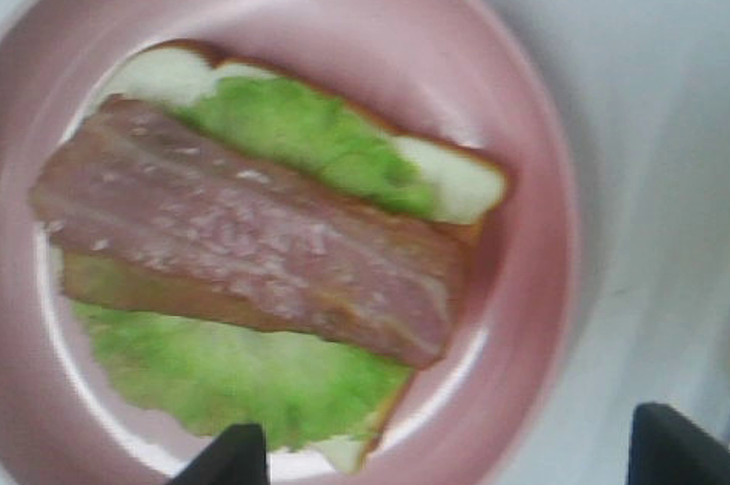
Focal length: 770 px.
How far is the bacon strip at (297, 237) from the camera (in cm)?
23.6
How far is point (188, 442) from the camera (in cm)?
26.9
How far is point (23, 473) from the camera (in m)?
0.253
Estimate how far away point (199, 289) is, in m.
0.238
